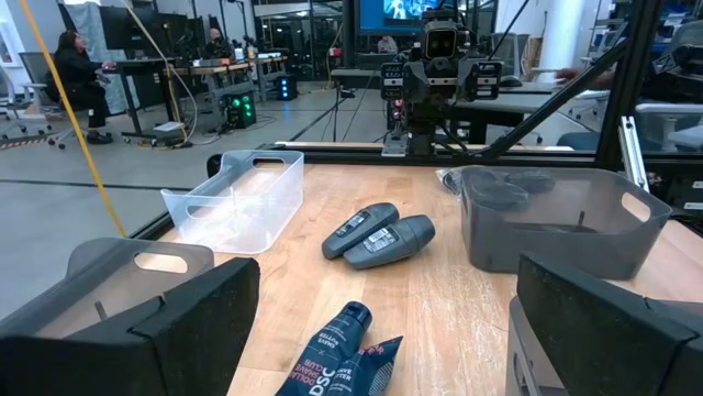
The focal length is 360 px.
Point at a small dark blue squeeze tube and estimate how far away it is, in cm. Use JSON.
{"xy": [335, 342], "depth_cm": 28.3}
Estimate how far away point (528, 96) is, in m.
1.108
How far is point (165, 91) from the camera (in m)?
3.530
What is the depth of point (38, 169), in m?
3.270
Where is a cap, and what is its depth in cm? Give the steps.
Location: (355, 309)
Edge pixels: (346, 305), (371, 322)
Apparent span = √((371 - 346)² + (322 - 305)²) = 30 px
Physical span ≈ 2.6 cm
Distance = focal length × physical span / apparent span = 360 × 2.6 / 30 = 31.2 cm
